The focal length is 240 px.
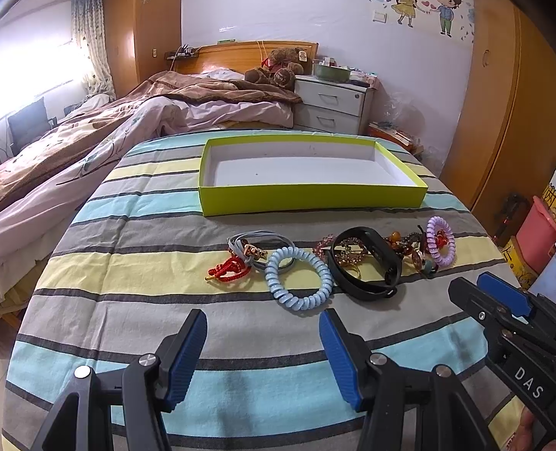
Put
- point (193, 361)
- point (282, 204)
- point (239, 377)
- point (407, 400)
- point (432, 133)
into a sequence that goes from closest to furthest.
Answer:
point (407, 400) < point (193, 361) < point (239, 377) < point (282, 204) < point (432, 133)

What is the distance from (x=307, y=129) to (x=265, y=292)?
4.242 feet

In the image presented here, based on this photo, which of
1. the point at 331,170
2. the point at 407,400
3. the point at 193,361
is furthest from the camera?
the point at 331,170

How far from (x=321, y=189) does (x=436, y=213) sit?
0.589 ft

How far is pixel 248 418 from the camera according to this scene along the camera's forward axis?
9.8 cm

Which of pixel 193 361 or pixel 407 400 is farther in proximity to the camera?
pixel 193 361

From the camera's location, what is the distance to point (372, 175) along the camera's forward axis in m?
0.330

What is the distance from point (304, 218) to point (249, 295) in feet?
0.343

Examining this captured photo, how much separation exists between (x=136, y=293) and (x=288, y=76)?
1.309 metres

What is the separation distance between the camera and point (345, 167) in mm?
344

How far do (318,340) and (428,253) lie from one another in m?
0.153

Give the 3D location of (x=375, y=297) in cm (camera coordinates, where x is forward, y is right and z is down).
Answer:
(16.4, 7.5, 5.3)

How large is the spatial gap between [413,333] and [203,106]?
101.4 cm

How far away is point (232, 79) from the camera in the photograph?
1.233 metres

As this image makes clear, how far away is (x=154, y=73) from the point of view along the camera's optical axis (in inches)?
67.07

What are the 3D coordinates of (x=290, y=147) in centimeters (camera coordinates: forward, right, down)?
(35.5, 2.0, -12.2)

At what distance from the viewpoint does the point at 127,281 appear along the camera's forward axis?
16.2cm

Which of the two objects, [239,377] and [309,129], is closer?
[239,377]

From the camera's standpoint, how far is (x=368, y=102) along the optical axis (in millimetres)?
1186

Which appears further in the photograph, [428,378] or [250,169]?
[250,169]

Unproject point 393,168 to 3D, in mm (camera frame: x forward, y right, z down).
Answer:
(329, 180, -92)

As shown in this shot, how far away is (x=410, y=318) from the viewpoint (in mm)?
155

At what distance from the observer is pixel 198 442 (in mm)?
82
